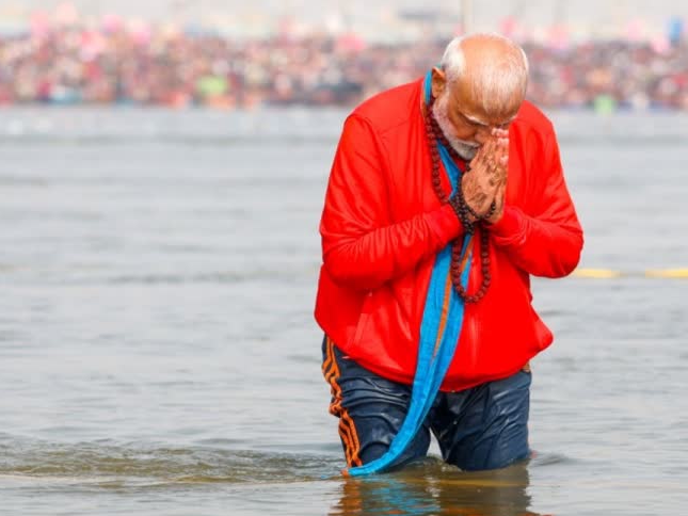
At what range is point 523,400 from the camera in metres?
14.6

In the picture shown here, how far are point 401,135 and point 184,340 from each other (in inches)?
603

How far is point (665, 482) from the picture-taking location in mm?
17502

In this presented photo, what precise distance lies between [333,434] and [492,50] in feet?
25.1

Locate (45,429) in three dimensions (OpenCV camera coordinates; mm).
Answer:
(-1236, 709, 20521)

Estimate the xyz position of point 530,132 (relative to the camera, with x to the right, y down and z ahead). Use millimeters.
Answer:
(516, -347, 13677)

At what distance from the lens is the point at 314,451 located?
19435mm

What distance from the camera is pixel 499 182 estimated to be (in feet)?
43.1

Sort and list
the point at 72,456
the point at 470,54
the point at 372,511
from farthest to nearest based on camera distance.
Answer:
the point at 72,456 → the point at 372,511 → the point at 470,54

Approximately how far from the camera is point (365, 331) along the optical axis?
13965 millimetres

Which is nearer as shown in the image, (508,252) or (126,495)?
(508,252)

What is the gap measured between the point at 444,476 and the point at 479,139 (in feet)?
10.6

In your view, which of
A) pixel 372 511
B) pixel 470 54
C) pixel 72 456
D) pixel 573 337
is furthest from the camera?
pixel 573 337

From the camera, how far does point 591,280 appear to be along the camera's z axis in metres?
38.9

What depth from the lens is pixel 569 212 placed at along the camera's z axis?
13.9m

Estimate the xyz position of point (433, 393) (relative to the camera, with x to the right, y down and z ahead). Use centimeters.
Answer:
(25, 39, 1406)

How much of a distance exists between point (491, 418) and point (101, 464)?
4057 mm

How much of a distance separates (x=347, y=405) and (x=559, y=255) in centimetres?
98

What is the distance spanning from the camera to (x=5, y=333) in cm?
2948

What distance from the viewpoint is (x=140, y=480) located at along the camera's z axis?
57.6ft

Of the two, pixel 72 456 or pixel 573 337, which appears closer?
pixel 72 456

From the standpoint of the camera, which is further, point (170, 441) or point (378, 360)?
point (170, 441)

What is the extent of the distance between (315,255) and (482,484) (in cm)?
3039
